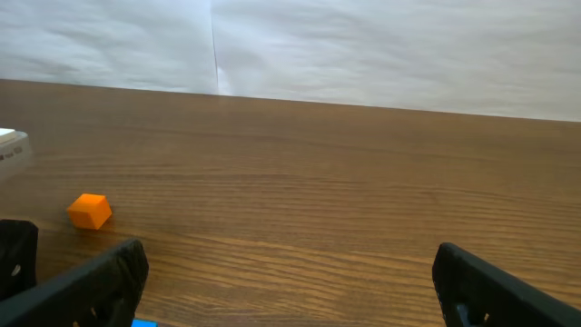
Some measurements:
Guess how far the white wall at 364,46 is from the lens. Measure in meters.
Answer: 0.556 m
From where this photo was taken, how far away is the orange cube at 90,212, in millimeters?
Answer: 311 mm
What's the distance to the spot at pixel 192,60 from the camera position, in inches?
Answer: 24.0 in
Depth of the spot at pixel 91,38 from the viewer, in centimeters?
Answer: 60.9 cm
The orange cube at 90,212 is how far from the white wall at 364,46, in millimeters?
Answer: 507 mm
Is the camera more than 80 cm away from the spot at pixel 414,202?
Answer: No
